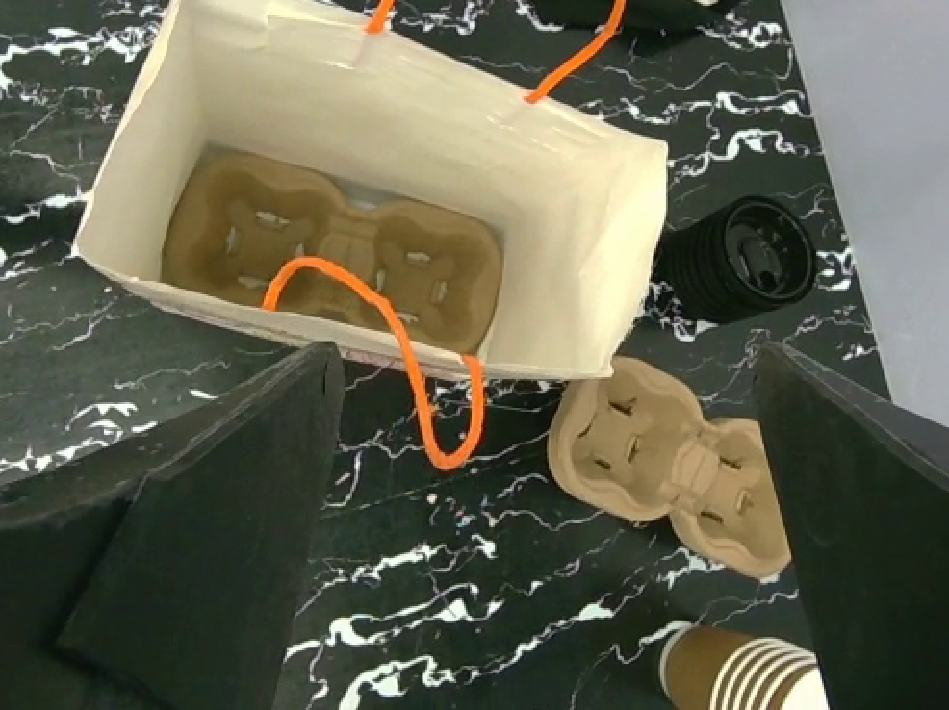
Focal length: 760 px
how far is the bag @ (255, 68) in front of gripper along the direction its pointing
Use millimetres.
Approximately 221 millimetres.

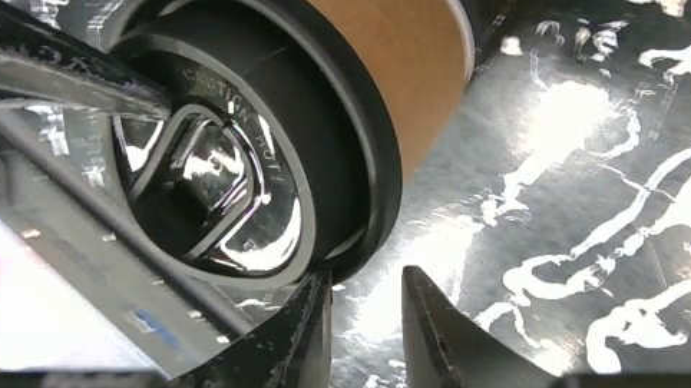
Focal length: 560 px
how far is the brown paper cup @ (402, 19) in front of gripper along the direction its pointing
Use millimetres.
Approximately 53 millimetres.

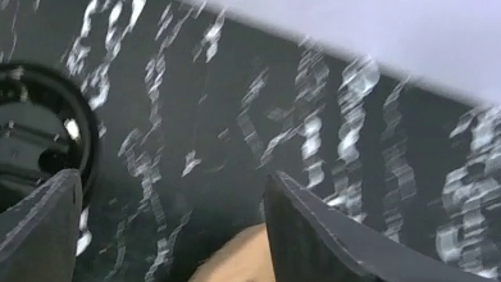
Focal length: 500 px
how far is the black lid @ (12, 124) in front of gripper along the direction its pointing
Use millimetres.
Approximately 88 millimetres.

